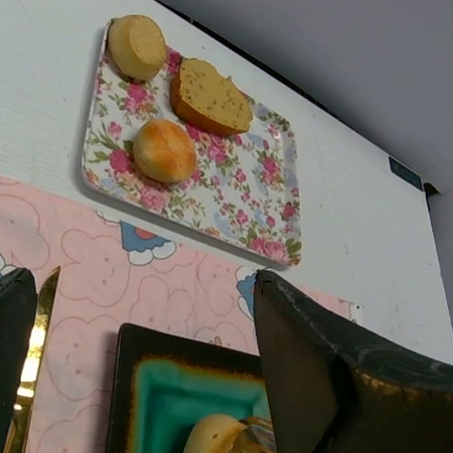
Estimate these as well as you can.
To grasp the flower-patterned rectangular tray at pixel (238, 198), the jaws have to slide right.
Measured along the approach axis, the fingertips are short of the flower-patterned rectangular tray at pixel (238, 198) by 30.1 centimetres.
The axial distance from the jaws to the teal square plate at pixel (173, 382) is 8.0 centimetres.
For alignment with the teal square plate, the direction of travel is right.
